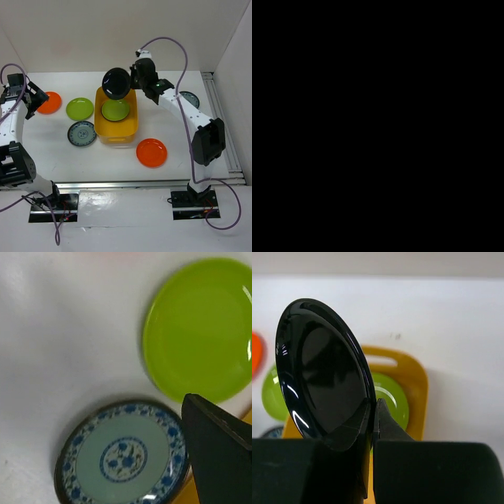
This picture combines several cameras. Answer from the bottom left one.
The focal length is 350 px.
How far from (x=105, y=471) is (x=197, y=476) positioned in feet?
0.818

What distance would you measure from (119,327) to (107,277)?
4.7 centimetres

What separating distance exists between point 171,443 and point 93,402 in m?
0.101

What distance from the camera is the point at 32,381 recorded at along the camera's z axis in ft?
1.026

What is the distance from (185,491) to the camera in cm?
40.3

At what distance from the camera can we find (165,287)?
0.317 m

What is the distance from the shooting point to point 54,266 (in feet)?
0.950

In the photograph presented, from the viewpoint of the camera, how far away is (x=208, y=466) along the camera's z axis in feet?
0.389

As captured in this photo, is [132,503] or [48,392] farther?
[132,503]

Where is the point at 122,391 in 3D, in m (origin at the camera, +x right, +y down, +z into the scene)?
(-0.004, 0.012, 0.349)

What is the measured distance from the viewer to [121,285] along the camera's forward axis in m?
0.316

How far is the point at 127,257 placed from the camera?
12.22 inches

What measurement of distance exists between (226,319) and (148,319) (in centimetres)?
9.2

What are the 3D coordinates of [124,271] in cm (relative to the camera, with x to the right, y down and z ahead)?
(-0.1, -9.7, 31.3)

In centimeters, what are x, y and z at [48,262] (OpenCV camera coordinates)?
(-6.6, -9.8, 28.7)

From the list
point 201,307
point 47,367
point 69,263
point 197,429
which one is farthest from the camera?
point 201,307

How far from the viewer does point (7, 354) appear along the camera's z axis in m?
0.297

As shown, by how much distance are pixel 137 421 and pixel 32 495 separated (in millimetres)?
130

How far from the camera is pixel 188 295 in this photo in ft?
1.111

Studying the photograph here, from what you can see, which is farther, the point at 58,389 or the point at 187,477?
the point at 187,477

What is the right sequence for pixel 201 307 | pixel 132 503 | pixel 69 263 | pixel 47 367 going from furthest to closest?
1. pixel 132 503
2. pixel 201 307
3. pixel 47 367
4. pixel 69 263

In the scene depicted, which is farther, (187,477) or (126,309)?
(187,477)

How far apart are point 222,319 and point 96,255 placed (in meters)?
0.146
